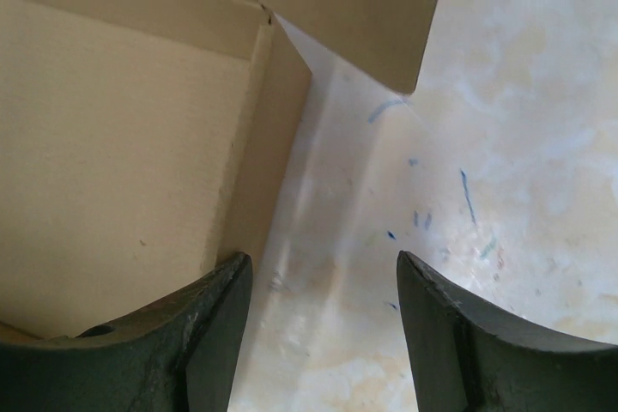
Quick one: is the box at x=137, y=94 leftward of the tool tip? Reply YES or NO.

YES

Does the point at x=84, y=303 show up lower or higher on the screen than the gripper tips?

lower

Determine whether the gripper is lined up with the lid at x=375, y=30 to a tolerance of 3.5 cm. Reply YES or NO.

NO

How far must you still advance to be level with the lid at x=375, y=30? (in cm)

9.0 cm

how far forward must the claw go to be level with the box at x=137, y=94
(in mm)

85 mm

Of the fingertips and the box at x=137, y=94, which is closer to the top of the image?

the box at x=137, y=94

